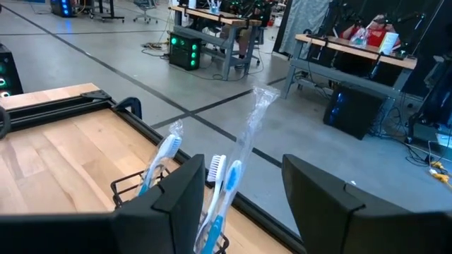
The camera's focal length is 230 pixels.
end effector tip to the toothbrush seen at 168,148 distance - 16 cm
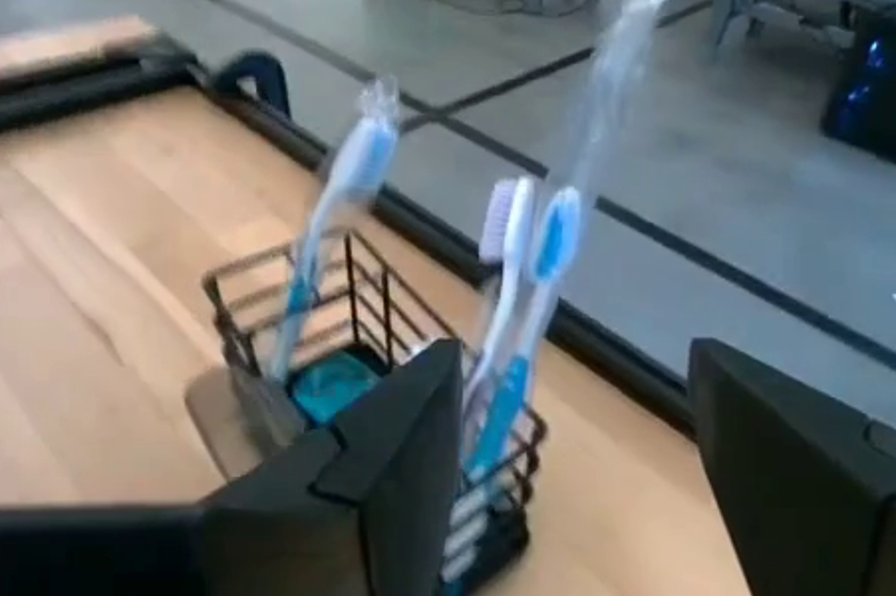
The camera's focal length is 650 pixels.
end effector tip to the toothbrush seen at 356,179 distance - 15 cm
